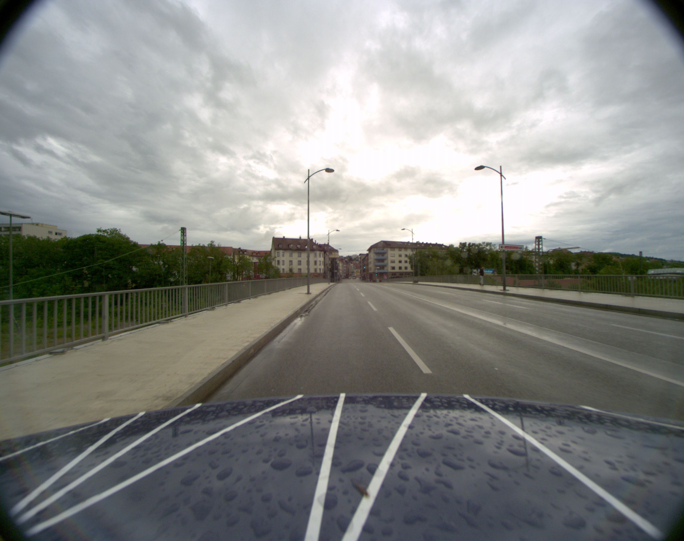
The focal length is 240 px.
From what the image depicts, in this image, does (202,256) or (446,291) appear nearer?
(446,291)

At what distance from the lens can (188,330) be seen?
6.55m

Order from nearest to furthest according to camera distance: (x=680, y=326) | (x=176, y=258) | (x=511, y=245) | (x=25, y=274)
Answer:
(x=680, y=326)
(x=511, y=245)
(x=25, y=274)
(x=176, y=258)

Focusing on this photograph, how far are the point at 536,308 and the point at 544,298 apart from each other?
329 centimetres

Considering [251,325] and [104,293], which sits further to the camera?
[104,293]

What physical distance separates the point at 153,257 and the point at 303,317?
73562 millimetres

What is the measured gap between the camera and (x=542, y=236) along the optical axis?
25.1m

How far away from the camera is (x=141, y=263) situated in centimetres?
5514

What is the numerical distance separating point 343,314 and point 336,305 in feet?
9.25

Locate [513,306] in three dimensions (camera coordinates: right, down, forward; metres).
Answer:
(7.59, 1.47, 10.72)

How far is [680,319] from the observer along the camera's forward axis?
7308 mm

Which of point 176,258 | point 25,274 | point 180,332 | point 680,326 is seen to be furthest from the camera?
point 176,258

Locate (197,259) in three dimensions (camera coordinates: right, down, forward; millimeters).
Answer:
(-42969, -3987, 70867)

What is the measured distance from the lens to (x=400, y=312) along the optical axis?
942 centimetres

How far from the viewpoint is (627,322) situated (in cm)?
720

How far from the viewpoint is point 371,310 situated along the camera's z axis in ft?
33.5

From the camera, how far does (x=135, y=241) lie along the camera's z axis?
198 ft

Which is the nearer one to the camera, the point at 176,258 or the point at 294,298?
the point at 294,298

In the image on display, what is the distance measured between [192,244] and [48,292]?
27.4m

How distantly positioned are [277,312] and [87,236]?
73372 mm

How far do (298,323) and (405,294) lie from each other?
1040cm

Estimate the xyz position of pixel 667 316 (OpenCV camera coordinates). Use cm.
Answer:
(1027, 138, 761)

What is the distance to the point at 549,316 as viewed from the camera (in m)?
8.22
